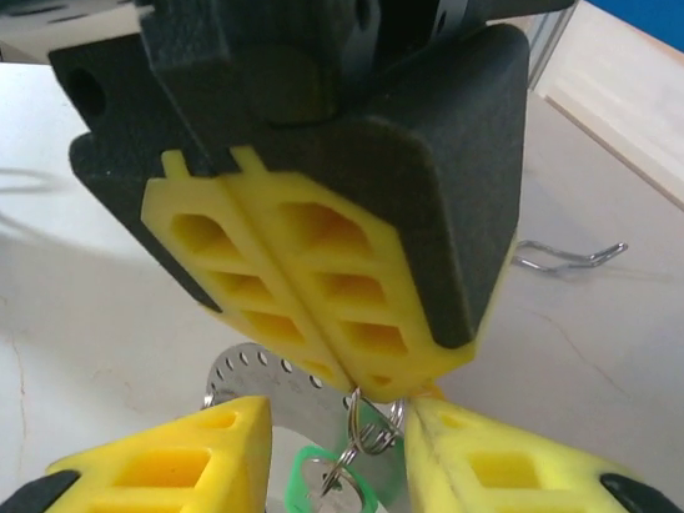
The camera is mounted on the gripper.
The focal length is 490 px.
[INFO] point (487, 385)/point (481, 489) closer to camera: point (481, 489)
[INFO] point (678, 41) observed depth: 23 inches
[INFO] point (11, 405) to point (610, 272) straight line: 18 inches
